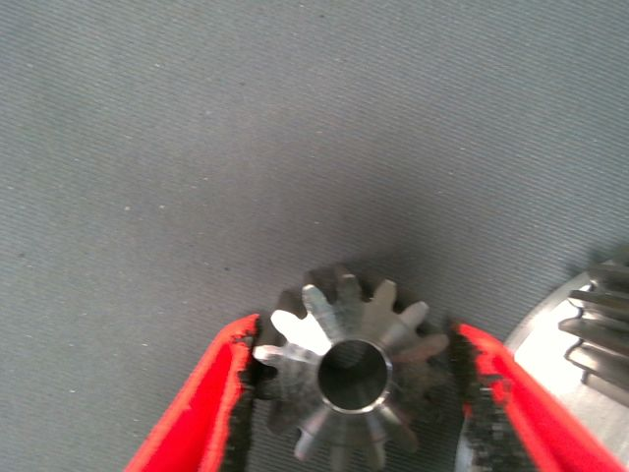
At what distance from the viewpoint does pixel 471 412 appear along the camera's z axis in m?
0.079

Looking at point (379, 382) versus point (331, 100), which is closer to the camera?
point (379, 382)

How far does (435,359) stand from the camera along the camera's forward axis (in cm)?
8.4

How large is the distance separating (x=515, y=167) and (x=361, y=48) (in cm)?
5.3

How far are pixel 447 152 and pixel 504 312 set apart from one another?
0.047 meters

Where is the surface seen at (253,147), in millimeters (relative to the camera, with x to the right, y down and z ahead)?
(-18, -24, 100)

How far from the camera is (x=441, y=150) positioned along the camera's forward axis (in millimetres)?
103

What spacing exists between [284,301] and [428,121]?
0.061 metres

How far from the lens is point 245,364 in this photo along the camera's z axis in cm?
7.7

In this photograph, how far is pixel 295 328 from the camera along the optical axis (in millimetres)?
76

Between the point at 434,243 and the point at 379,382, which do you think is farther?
the point at 434,243

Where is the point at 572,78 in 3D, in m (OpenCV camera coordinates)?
(0.069, -0.045, 0.104)

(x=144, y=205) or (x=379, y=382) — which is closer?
(x=379, y=382)

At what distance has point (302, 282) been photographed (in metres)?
0.103

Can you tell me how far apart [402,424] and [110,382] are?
0.076 meters

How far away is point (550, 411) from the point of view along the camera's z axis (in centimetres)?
6.3

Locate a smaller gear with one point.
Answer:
[344, 374]

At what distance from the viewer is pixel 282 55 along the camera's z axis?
100 mm
